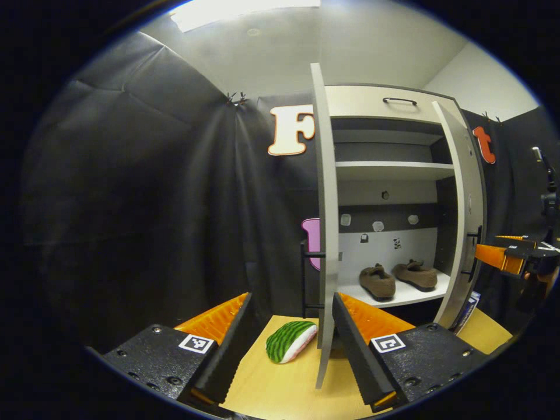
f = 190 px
how about the top drawer at (388, 101), is it farther than 0.91 metres from the camera
True or false? false
Between the spot at pixel (291, 77) and the watermelon-slice toy at (289, 342), which is further from where the shot was taken? spot at pixel (291, 77)
How far off is the spot at pixel (180, 282) from whoever took this picture? [m] 0.452
is the spot at pixel (231, 170) further away than 0.5 metres from cam
True or false? true
For the log: distance between the spot at pixel (291, 77) and the spot at pixel (138, 181)? [m] 0.973
The spot at pixel (177, 207) is how far from the watermelon-slice toy at (289, 342)? [m] 0.607
Check which of the spot at pixel (138, 181) and the spot at pixel (324, 122) is farther from the camera. spot at pixel (138, 181)
